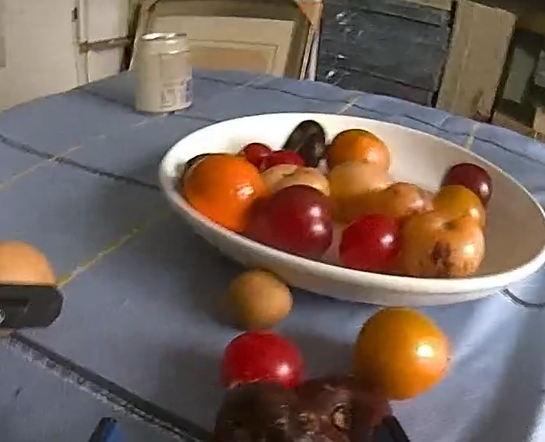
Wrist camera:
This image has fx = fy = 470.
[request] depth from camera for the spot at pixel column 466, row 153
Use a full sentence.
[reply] The spot at pixel column 466, row 153 is at a depth of 37 centimetres.
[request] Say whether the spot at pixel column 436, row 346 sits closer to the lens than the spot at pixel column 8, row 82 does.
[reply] yes
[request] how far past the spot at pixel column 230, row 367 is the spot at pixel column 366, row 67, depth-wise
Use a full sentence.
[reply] With the spot at pixel column 230, row 367 set to zero depth, the spot at pixel column 366, row 67 sits at 119 centimetres.
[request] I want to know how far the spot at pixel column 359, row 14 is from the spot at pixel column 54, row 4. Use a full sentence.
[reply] The estimated distance from the spot at pixel column 54, row 4 to the spot at pixel column 359, row 14 is 94 centimetres.
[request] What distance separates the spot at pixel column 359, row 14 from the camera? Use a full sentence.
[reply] The depth of the spot at pixel column 359, row 14 is 131 centimetres.
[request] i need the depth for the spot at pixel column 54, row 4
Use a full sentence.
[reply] The z-distance from the camera to the spot at pixel column 54, row 4 is 130 centimetres.
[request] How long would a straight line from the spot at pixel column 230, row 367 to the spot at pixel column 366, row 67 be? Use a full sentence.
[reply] Taking depth into account, the spot at pixel column 230, row 367 and the spot at pixel column 366, row 67 are 134 centimetres apart.
